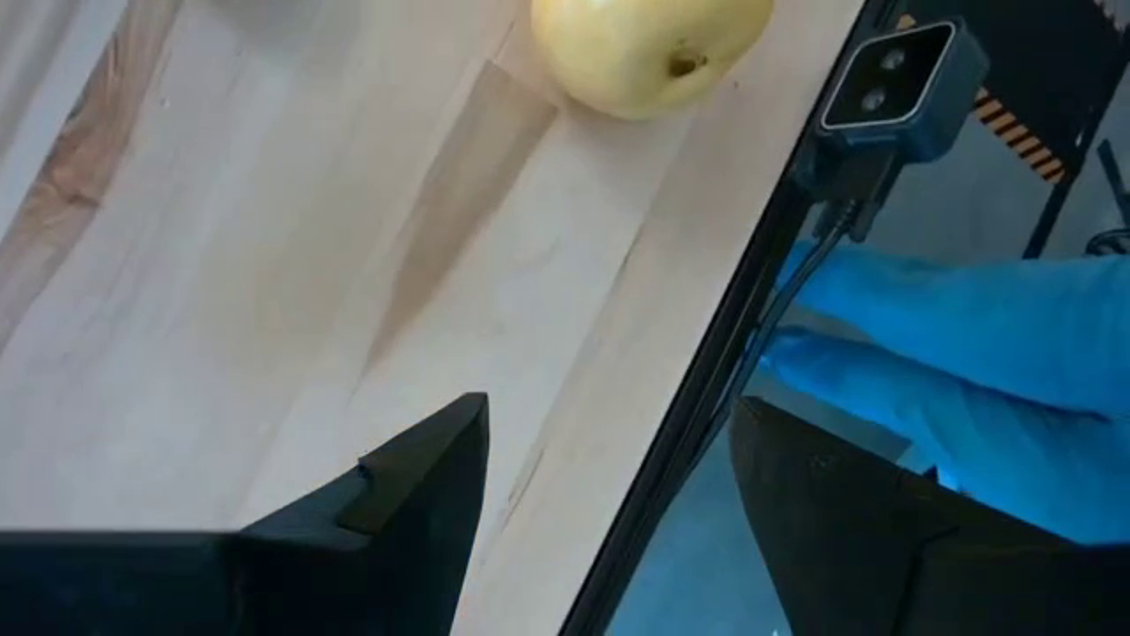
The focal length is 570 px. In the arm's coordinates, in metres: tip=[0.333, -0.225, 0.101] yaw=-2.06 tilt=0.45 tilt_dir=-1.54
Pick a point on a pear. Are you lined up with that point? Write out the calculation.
Pear: at (648, 43)
Going straight down, the gripper lands at: (482, 338)
Error right in the picture ≈ 0.035 m
Error up in the picture ≈ 0.089 m
Picture right, in the arm's axes = (cos(yaw), sin(yaw)) = (cos(-2.06), sin(-2.06)) = (-0.470, -0.883)
Picture up, in the arm's axes = (-sin(yaw), cos(yaw)) = (0.883, -0.470)
Move = error right × picture right + error up × picture up = 0.035 × (-0.470, -0.883) + 0.089 × (0.883, -0.470) = (0.062, -0.073) m
New position = tip + move = (0.333, -0.225) + (0.062, -0.073) = (0.395, -0.298) m
Distance to move = √(0.062² + (-0.073)²) = 0.096 m
Lined up (within 0.02 m)? 0.096 ≥ 0.02, so no
